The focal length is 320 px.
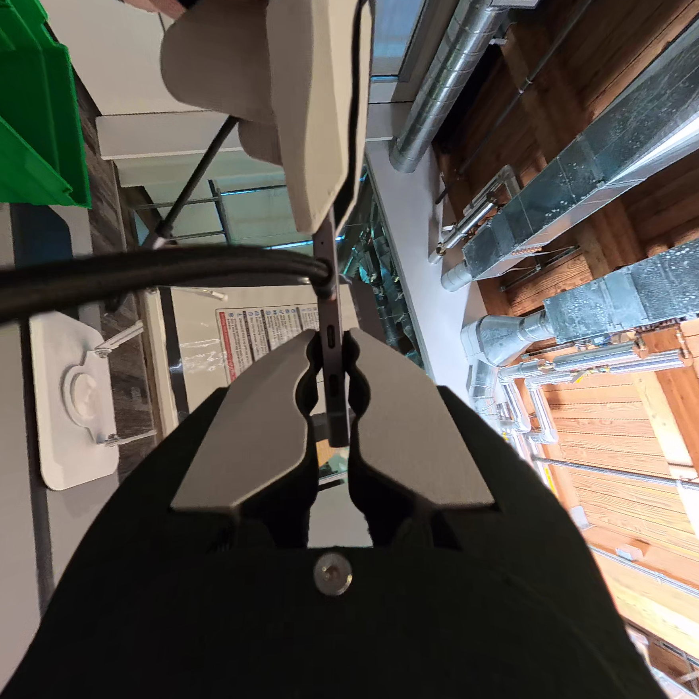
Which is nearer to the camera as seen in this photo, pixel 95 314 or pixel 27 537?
pixel 27 537

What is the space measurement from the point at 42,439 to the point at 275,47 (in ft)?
1.48

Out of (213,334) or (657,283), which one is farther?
(657,283)

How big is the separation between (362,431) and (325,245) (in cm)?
6.8

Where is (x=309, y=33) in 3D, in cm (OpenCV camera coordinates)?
(-1.0, -7.6, 7.7)

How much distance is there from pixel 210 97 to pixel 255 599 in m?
0.12

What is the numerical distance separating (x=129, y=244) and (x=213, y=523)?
3.57 meters

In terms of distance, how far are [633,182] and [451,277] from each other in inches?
57.38

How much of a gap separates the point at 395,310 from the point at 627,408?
2.48 metres

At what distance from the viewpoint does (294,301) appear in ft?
1.65

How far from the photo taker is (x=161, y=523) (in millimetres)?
59

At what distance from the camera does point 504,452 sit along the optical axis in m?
0.08

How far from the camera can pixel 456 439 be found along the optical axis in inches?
3.12

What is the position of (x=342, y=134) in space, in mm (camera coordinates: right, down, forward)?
(-2, -63, 94)

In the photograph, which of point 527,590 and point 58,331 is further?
point 58,331

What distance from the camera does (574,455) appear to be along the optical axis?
301.8 centimetres

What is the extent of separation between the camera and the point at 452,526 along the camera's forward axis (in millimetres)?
61

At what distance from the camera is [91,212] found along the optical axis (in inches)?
87.22

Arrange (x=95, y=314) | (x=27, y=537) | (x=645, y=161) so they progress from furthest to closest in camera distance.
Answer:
1. (x=645, y=161)
2. (x=95, y=314)
3. (x=27, y=537)

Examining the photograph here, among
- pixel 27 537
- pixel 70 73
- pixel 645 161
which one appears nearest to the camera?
pixel 27 537

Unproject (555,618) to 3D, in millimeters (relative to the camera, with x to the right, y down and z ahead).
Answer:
(29, 38, 47)

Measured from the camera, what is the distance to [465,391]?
302.1 centimetres

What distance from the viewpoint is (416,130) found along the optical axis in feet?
9.64
